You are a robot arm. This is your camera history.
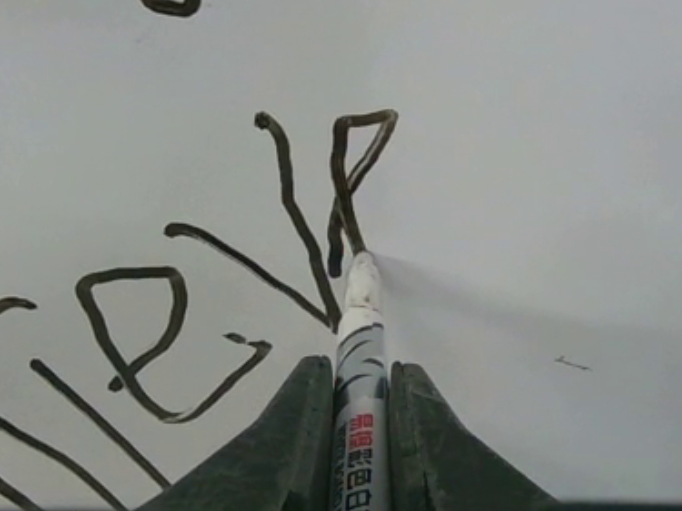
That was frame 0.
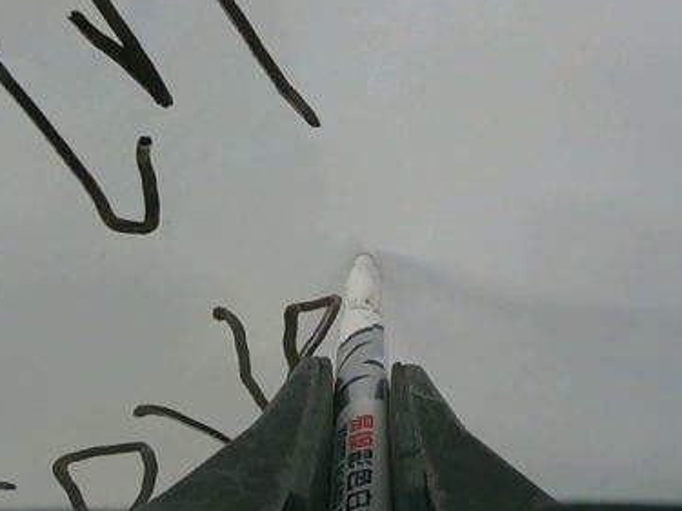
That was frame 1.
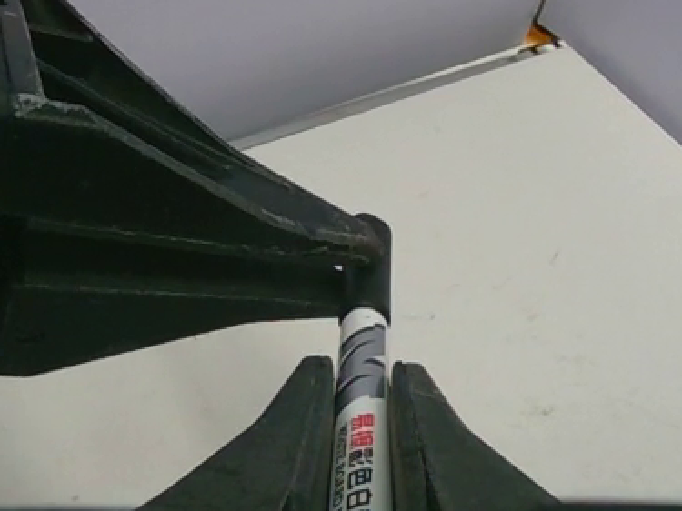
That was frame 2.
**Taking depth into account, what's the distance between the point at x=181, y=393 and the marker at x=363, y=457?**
0.370 meters

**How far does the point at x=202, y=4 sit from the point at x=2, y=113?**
0.459 meters

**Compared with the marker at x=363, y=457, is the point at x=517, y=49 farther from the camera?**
Yes

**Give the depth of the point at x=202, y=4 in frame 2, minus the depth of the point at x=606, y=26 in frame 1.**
0.376 meters

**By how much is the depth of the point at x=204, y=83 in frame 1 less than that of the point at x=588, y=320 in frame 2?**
0.368 meters

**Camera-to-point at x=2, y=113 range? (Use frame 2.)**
0.129 meters

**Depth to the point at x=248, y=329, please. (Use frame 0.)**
0.194 meters

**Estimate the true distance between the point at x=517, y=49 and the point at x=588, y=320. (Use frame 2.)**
0.344 meters

